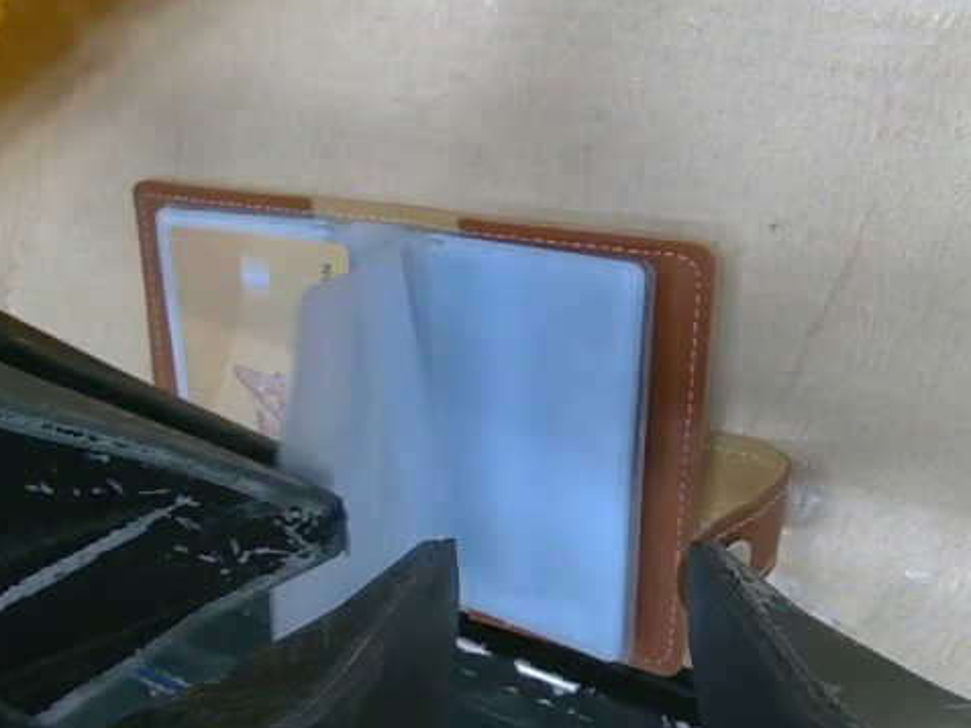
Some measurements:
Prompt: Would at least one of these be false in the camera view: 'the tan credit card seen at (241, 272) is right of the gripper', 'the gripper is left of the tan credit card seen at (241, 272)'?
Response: yes

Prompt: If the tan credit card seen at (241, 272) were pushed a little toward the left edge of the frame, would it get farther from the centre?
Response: yes

